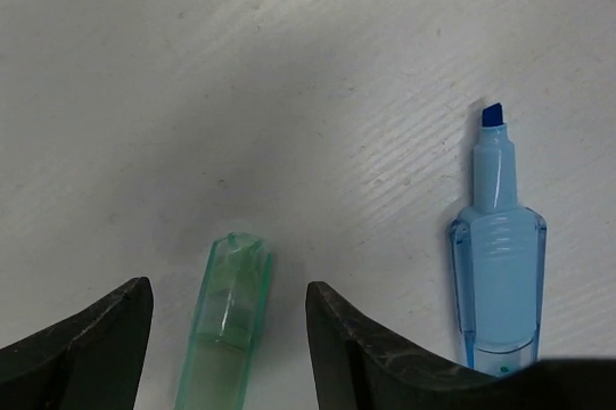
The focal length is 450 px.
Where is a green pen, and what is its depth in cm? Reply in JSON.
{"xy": [232, 297], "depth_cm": 15.4}
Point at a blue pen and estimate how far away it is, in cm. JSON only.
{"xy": [495, 235], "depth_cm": 13.6}
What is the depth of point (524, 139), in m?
0.136
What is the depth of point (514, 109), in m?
0.133
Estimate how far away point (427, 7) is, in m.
0.125
